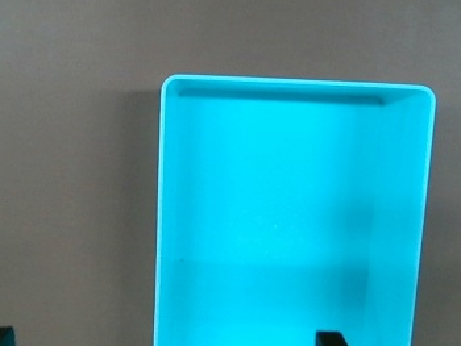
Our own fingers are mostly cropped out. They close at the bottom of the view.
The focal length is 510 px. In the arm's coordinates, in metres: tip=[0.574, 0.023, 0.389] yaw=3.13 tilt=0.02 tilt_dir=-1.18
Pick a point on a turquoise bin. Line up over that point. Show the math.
Turquoise bin: at (295, 179)
Spot straight below the gripper: (192, 174)
Error right in the image ≈ 0.112 m
Error up in the image ≈ -0.007 m
Image right, in the arm's axes = (cos(yaw), sin(yaw)) = (cos(3.13), sin(3.13)) = (-1.000, 0.012)
Image up, in the arm's axes = (-sin(yaw), cos(yaw)) = (-0.012, -1.000)
Move = error right × image right + error up × image up = 0.112 × (-1.000, 0.012) + (-0.007) × (-0.012, -1.000) = (-0.112, 0.008) m
Target = tip + move = (0.574, 0.023) + (-0.112, 0.008) = (0.462, 0.031) m
Length of the move = √((-0.112)² + 0.008²) = 0.112 m
Already lined up (within 0.02 m)? 0.112 ≥ 0.02, so no
